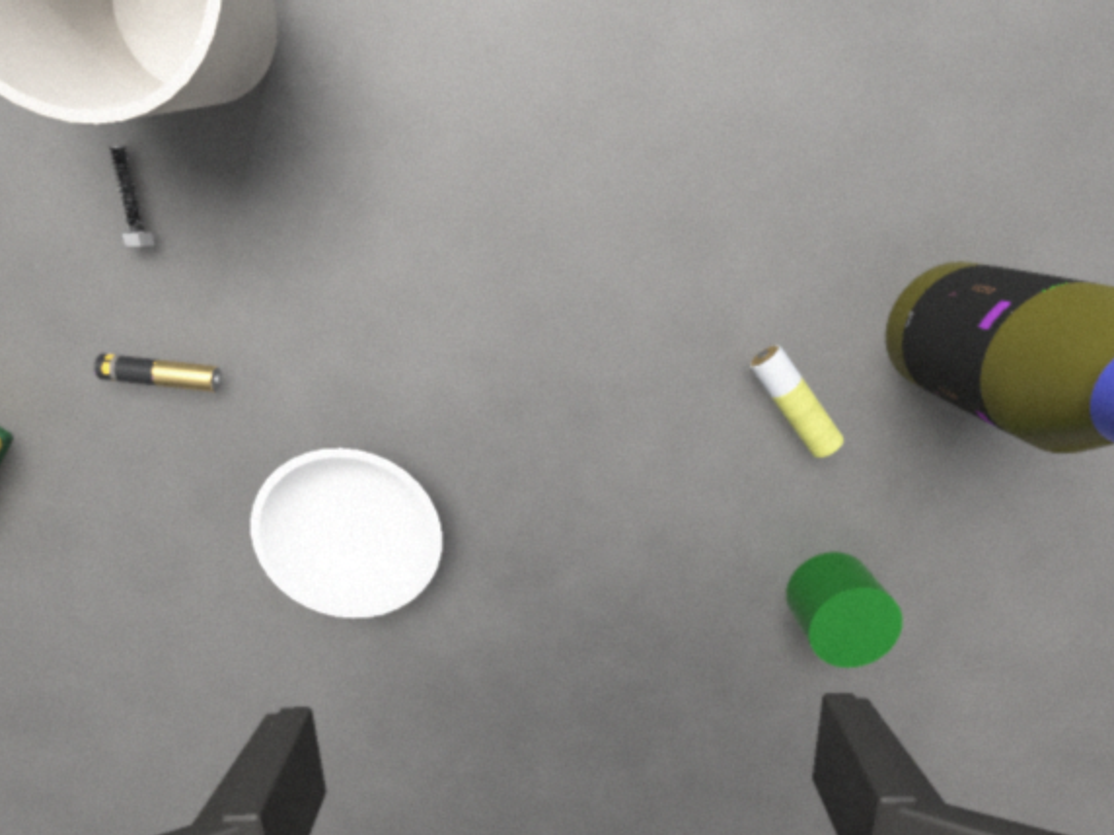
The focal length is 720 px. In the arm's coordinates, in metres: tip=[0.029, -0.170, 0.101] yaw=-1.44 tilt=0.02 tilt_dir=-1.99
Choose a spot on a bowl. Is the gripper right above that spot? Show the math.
Bowl: at (345, 532)
Where the gripper would land: (554, 426)
Error right in the picture ≈ -0.093 m
Error up in the picture ≈ -0.044 m
Picture right, in the arm's axes = (cos(yaw), sin(yaw)) = (cos(-1.44), sin(-1.44)) = (0.130, -0.991)
Picture up, in the arm's axes = (-sin(yaw), cos(yaw)) = (0.991, 0.130)
Move = error right × picture right + error up × picture up = -0.093 × (0.130, -0.991) + (-0.044) × (0.991, 0.130) = (-0.056, 0.086) m
Target = tip + move = (0.029, -0.170) + (-0.056, 0.086) = (-0.027, -0.084) m
Distance to move = √((-0.056)² + 0.086²) = 0.103 m
Lined up (within 0.02 m)? 0.103 ≥ 0.02, so no
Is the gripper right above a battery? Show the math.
Battery: at (795, 401)
Where the gripper would land: (554, 426)
Error right in the picture ≈ 0.097 m
Error up in the picture ≈ 0.012 m
Picture right, in the arm's axes = (cos(yaw), sin(yaw)) = (cos(-1.44), sin(-1.44)) = (0.130, -0.991)
Picture up, in the arm's axes = (-sin(yaw), cos(yaw)) = (0.991, 0.130)
Move = error right × picture right + error up × picture up = 0.097 × (0.130, -0.991) + 0.012 × (0.991, 0.130) = (0.025, -0.095) m
Target = tip + move = (0.029, -0.170) + (0.025, -0.095) = (0.054, -0.265) m
Distance to move = √(0.025² + (-0.095)²) = 0.098 m
Lined up (within 0.02 m)? 0.098 ≥ 0.02, so no
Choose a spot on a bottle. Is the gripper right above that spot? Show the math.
Bottle: at (1048, 359)
Where the gripper would land: (554, 426)
Error right in the picture ≈ 0.143 m
Error up in the picture ≈ 0.046 m
Picture right, in the arm's axes = (cos(yaw), sin(yaw)) = (cos(-1.44), sin(-1.44)) = (0.130, -0.991)
Picture up, in the arm's axes = (-sin(yaw), cos(yaw)) = (0.991, 0.130)
Move = error right × picture right + error up × picture up = 0.143 × (0.130, -0.991) + 0.046 × (0.991, 0.130) = (0.064, -0.136) m
Target = tip + move = (0.029, -0.170) + (0.064, -0.136) = (0.093, -0.306) m
Distance to move = √(0.064² + (-0.136)²) = 0.150 m
Lined up (within 0.02 m)? 0.150 ≥ 0.02, so no
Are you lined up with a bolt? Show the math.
Bolt: at (129, 201)
Where the gripper would land: (554, 426)
Error right in the picture ≈ -0.152 m
Error up in the picture ≈ 0.093 m
Picture right, in the arm's axes = (cos(yaw), sin(yaw)) = (cos(-1.44), sin(-1.44)) = (0.130, -0.991)
Picture up, in the arm's axes = (-sin(yaw), cos(yaw)) = (0.991, 0.130)
Move = error right × picture right + error up × picture up = -0.152 × (0.130, -0.991) + 0.093 × (0.991, 0.130) = (0.072, 0.163) m
Target = tip + move = (0.029, -0.170) + (0.072, 0.163) = (0.101, -0.007) m
Distance to move = √(0.072² + 0.163²) = 0.178 m
Lined up (within 0.02 m)? 0.178 ≥ 0.02, so no
